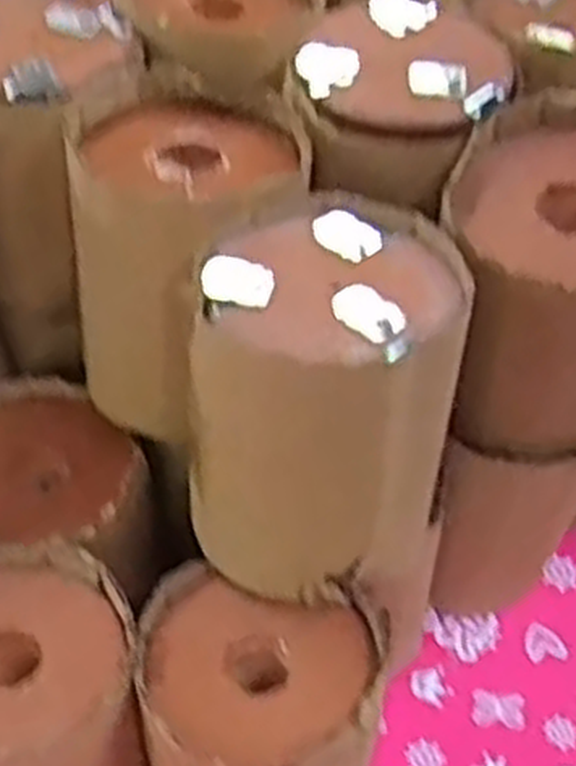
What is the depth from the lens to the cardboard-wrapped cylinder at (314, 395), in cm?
36.0
